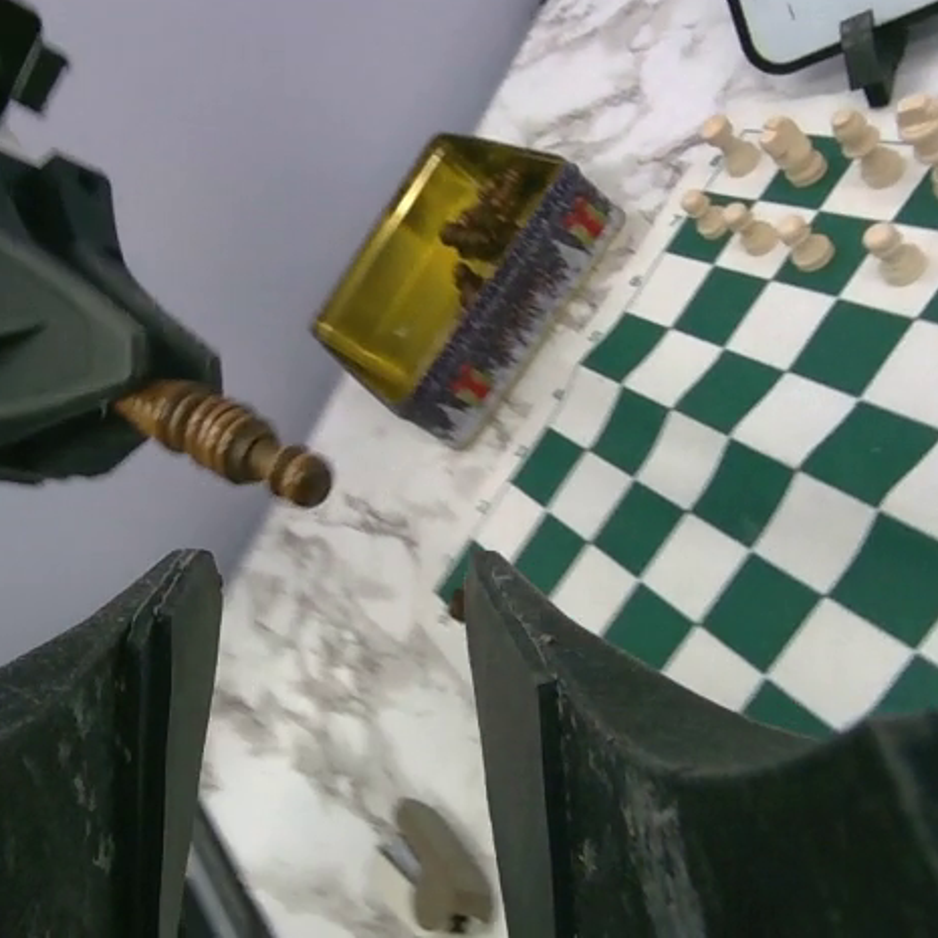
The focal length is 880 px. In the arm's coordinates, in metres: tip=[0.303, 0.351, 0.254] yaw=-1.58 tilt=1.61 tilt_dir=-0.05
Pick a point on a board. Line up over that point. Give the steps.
Board: pixel (860, 493)
Going straight down, the gripper lands at: (926, 869)
Offset right in the image ≈ 0.032 m (as if seen from straight overhead; perspective puts the point's pixel left of the landing spot)
Offset up in the image ≈ 0.125 m
Image right, in the arm's axes = (cos(yaw), sin(yaw)) = (cos(-1.58), sin(-1.58)) = (-0.009, -1.000)
Image up, in the arm's axes = (-sin(yaw), cos(yaw)) = (1.000, -0.009)
Move = offset right × image right + offset up × image up = 0.032 × (-0.009, -1.000) + 0.125 × (1.000, -0.009) = (0.125, -0.033) m
Target = tip + move = (0.303, 0.351) + (0.125, -0.033) = (0.428, 0.318) m
Length of the move = √(0.125² + (-0.033)²) = 0.129 m
Already lined up (within 0.02 m)? 0.129 ≥ 0.02, so no
